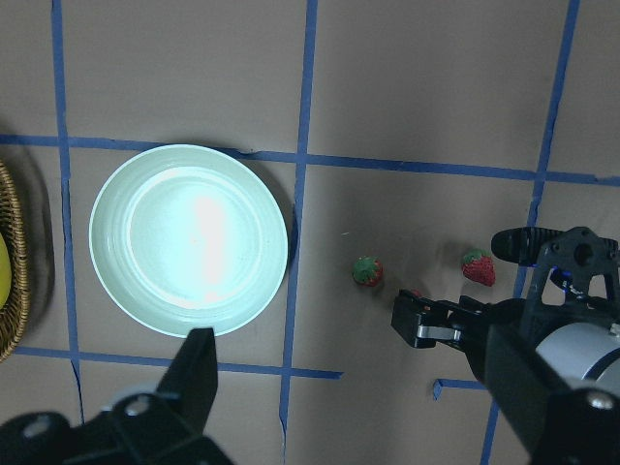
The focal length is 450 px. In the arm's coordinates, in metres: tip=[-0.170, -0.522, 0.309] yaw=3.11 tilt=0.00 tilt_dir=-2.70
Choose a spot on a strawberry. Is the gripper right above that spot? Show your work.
Strawberry: pixel (477, 265)
Going straight down, the gripper lands at: (335, 207)
Offset right in the picture: about 0.137 m
Offset up in the picture: about -0.056 m
Picture right, in the arm's axes = (cos(yaw), sin(yaw)) = (cos(3.11), sin(3.11)) = (-1.000, 0.032)
Picture up, in the arm's axes = (-sin(yaw), cos(yaw)) = (-0.032, -1.000)
Move = offset right * picture right + offset up * picture up = 0.137 * (-1.000, 0.032) + (-0.056) * (-0.032, -1.000) = (-0.135, 0.060) m
New position = tip + move = (-0.170, -0.522) + (-0.135, 0.060) = (-0.305, -0.462) m
Distance to move = sqrt((-0.135)^2 + 0.060^2) = 0.148 m
Lined up (within 0.02 m)? 0.148 >= 0.02, so no
